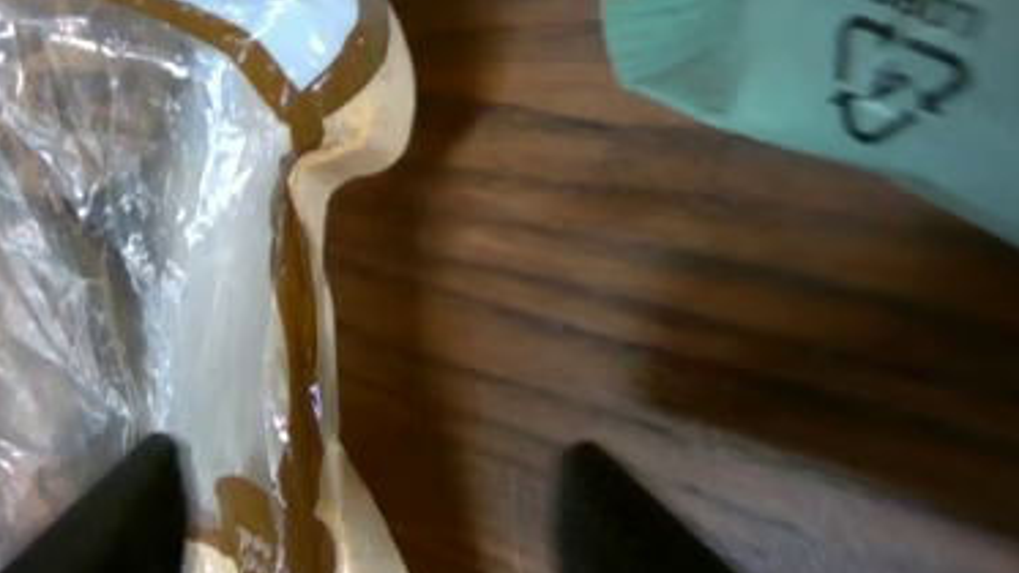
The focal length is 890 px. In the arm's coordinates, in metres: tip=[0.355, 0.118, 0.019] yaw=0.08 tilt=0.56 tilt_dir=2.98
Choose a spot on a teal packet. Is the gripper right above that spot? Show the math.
Teal packet: pixel (973, 25)
Where the gripper would land: (487, 370)
Offset right in the picture ≈ 0.044 m
Offset up in the picture ≈ 0.053 m
Picture right, in the arm's axes = (cos(yaw), sin(yaw)) = (cos(0.08), sin(0.08)) = (0.997, 0.080)
Picture up, in the arm's axes = (-sin(yaw), cos(yaw)) = (-0.080, 0.997)
Move = offset right × picture right + offset up × picture up = 0.044 × (0.997, 0.080) + 0.053 × (-0.080, 0.997) = (0.040, 0.056) m
Target = tip + move = (0.355, 0.118) + (0.040, 0.056) = (0.395, 0.174) m
Length of the move = √(0.040² + 0.056²) = 0.069 m
Lined up (within 0.02 m)? 0.069 ≥ 0.02, so no
